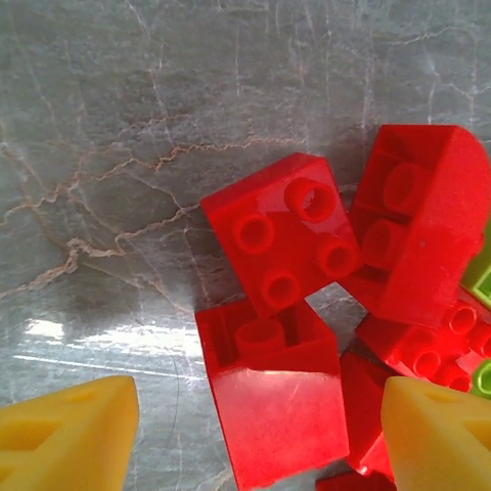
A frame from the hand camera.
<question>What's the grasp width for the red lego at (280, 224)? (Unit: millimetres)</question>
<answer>30 mm</answer>
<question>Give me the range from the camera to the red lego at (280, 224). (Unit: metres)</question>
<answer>0.097 m</answer>
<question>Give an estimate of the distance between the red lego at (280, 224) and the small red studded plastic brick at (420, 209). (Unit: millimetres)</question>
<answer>32 mm</answer>
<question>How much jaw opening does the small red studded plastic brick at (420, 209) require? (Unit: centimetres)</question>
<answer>3.6 cm</answer>
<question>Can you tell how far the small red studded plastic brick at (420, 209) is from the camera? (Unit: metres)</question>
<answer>0.092 m</answer>
